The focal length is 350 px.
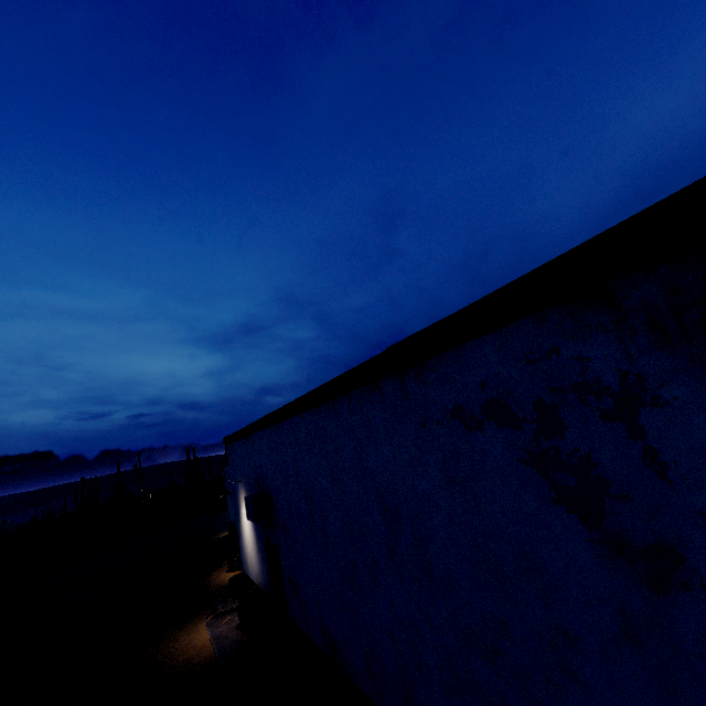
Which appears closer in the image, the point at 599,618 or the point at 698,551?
the point at 698,551

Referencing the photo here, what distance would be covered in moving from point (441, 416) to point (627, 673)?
1.96m

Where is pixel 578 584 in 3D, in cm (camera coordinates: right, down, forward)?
(149, 152, 233)

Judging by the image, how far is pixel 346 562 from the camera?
5.14m

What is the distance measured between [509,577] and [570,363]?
5.85 feet

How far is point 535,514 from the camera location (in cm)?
256

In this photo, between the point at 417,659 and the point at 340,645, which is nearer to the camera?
the point at 417,659

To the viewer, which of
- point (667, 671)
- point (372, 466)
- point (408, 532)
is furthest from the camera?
point (372, 466)

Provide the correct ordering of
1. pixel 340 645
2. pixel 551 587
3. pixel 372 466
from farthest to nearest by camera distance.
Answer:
pixel 340 645 > pixel 372 466 > pixel 551 587

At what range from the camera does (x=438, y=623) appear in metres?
3.53

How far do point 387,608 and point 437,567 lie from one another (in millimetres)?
1341

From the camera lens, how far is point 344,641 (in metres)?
5.37

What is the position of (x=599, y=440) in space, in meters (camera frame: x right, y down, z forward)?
(1.51, 0.54, 2.16)

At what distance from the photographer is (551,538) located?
2469 millimetres

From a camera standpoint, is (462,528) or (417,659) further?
(417,659)

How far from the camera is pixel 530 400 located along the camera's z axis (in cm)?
254

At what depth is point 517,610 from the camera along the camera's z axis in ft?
8.97

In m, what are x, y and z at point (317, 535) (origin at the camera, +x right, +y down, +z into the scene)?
(-0.61, 3.12, 6.02)

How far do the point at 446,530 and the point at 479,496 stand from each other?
62 cm

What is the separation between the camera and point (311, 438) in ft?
19.6

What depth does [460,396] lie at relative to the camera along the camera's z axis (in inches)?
122

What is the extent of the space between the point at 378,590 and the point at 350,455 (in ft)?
5.51

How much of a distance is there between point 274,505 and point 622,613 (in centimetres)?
711
